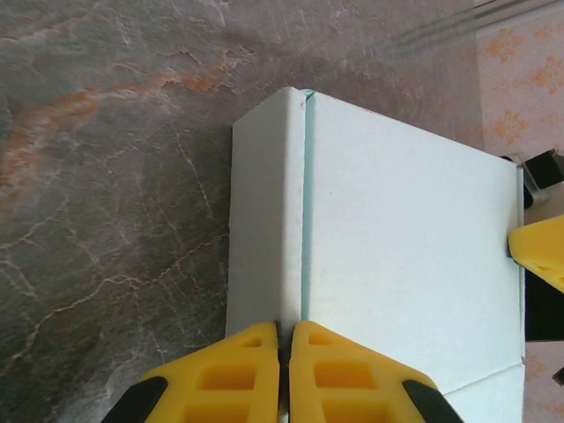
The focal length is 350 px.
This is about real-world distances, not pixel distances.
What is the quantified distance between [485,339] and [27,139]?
0.185 metres

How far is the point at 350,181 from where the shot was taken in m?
0.107

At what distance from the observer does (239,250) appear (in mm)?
118

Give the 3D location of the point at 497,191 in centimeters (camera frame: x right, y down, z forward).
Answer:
(10.7, -1.0, 16.7)

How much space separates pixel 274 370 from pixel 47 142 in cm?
7.5

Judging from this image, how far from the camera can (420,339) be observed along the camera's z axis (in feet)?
0.412

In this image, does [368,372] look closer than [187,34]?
Yes

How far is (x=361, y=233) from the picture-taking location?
0.109 m

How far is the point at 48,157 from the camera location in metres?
0.083

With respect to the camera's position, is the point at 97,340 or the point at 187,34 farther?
the point at 187,34

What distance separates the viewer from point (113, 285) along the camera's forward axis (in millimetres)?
94

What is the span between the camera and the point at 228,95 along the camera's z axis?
13.0 cm

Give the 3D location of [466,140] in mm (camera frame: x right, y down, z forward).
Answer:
(256, -97, 467)

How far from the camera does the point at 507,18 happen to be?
0.588 m

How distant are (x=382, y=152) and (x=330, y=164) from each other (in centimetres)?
2.5

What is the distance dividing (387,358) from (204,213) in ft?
0.243
